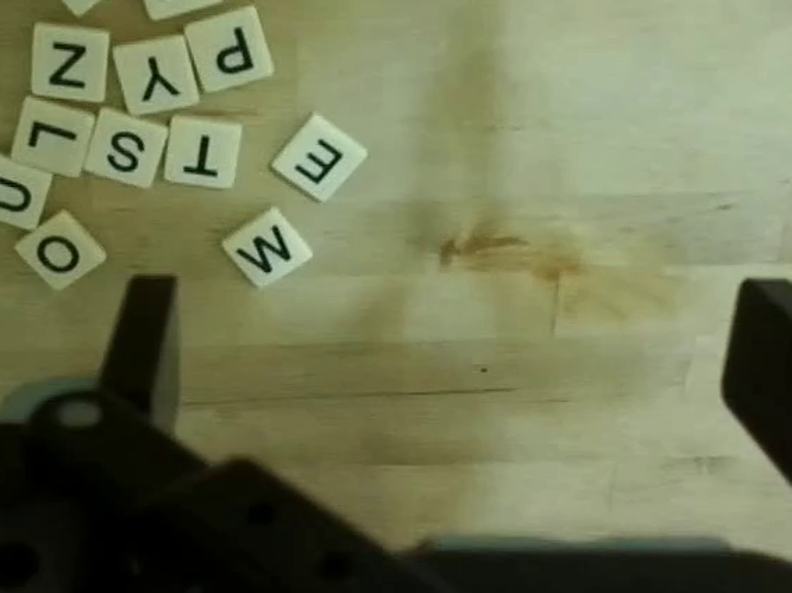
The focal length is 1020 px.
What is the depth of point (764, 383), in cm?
14.9
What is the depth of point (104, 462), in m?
0.106
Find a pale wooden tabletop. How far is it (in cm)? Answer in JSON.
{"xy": [753, 10], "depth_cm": 25.5}
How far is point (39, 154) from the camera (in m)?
0.268
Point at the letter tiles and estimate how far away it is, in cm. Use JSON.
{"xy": [157, 74], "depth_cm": 25.8}
